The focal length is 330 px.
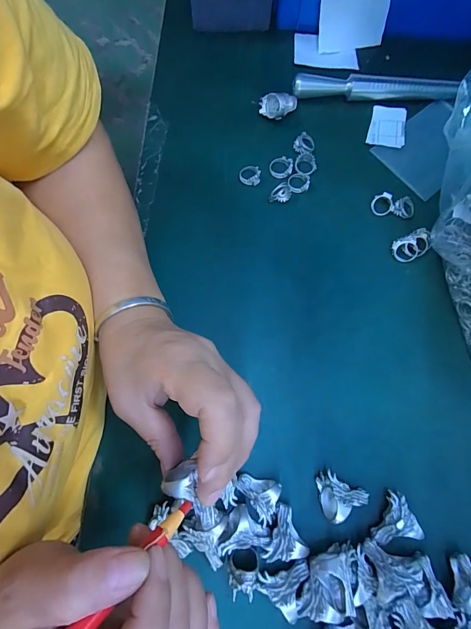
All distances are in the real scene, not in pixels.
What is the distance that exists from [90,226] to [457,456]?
1.140 ft

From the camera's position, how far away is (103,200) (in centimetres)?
23.9

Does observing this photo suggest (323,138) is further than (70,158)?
Yes

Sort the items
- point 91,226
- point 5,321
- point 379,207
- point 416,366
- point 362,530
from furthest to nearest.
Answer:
point 379,207
point 416,366
point 362,530
point 91,226
point 5,321

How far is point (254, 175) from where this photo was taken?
332 millimetres

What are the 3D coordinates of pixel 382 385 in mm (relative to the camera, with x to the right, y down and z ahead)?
(129, 62, 287)

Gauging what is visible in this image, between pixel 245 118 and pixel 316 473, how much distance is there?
1.194ft

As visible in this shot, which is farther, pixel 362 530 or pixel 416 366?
pixel 416 366

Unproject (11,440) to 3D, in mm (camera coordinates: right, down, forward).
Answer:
(-120, 67, 176)

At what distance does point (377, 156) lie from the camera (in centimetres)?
34.7

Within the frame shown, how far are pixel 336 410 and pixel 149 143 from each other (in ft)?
1.074

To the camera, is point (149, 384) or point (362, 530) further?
point (362, 530)

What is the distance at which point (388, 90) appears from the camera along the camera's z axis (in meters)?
0.351

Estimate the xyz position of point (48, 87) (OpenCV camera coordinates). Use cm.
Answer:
(-10.3, -12.5, 18.0)

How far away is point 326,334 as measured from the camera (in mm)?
303

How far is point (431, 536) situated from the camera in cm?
26.0

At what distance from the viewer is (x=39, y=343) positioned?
0.174 meters

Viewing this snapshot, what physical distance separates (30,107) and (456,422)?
1.237ft

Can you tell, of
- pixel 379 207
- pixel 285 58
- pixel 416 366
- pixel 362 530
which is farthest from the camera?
pixel 285 58

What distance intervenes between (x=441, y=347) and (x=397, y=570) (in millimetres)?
182

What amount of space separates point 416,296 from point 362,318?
5.9 centimetres

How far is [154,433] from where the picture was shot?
7.62 inches

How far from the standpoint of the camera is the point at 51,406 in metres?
0.191
